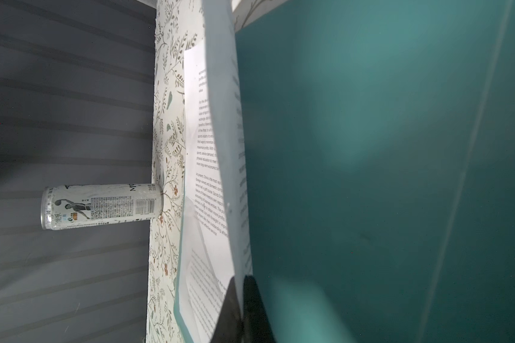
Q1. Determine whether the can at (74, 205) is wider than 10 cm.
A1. no

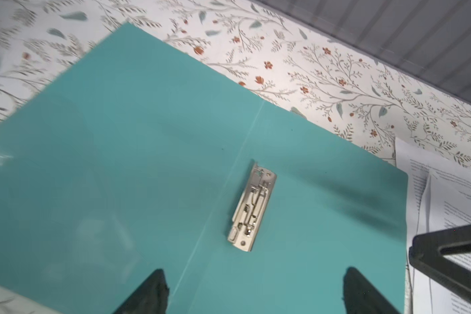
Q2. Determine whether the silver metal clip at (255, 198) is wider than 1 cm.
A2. yes

